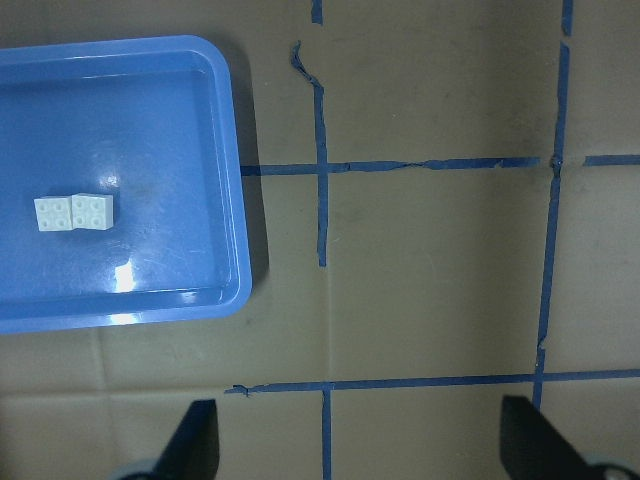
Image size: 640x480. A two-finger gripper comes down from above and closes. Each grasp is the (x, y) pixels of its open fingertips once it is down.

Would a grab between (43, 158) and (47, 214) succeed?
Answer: No

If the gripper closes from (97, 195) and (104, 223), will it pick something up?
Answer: No

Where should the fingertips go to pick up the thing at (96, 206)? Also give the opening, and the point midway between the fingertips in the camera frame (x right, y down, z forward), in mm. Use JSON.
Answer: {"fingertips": [[75, 182], [82, 236]], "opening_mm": 55, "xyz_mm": [-244, -30, 466]}

